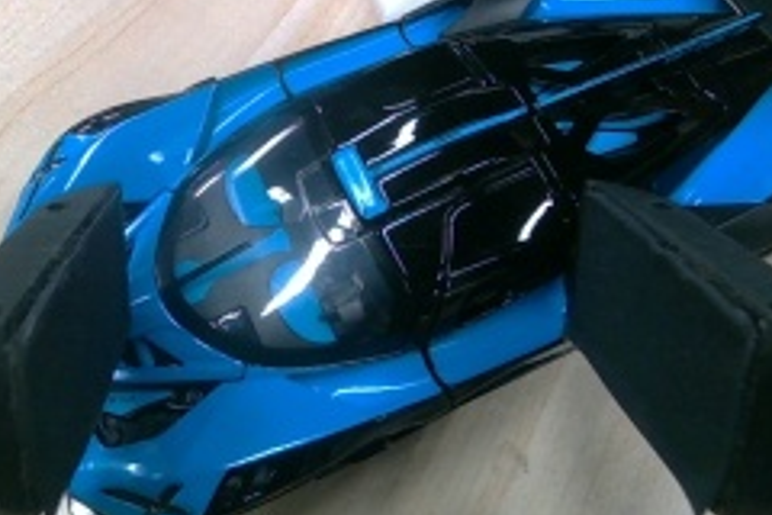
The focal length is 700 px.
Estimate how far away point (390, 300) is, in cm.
9.9
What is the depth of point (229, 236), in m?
0.105
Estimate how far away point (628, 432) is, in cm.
11.7
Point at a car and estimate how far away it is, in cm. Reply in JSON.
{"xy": [352, 181], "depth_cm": 10.4}
